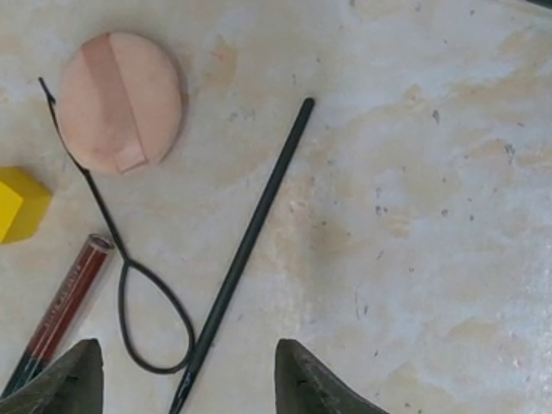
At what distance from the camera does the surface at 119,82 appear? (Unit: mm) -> around 270 mm
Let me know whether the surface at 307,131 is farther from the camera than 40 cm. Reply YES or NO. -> NO
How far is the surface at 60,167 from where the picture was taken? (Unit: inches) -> around 11.5 in
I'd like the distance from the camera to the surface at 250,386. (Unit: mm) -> around 280 mm
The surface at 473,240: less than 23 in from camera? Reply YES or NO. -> YES
